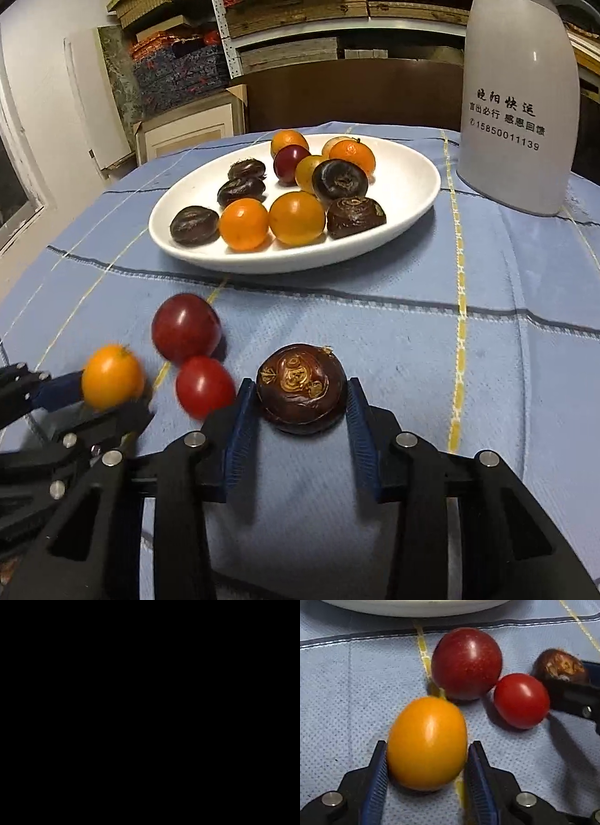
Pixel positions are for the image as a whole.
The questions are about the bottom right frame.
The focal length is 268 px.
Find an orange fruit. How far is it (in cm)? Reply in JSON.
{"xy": [426, 743], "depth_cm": 10.3}
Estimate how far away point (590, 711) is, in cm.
11.3
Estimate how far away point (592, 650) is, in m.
0.20
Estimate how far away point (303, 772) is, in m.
0.12
